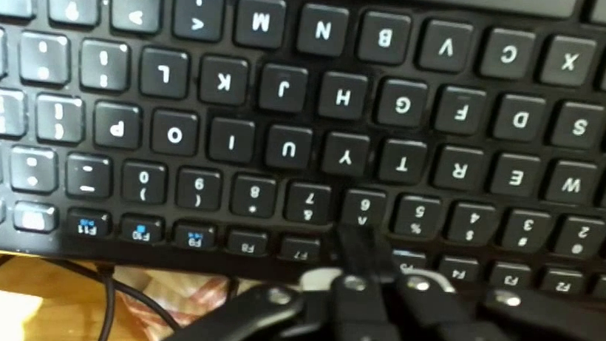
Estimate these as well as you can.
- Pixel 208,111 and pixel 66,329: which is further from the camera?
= pixel 66,329
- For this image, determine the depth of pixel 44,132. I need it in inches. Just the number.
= 7.1
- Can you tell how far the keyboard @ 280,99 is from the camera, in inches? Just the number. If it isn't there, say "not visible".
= 7.1
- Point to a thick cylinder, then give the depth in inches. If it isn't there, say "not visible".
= not visible
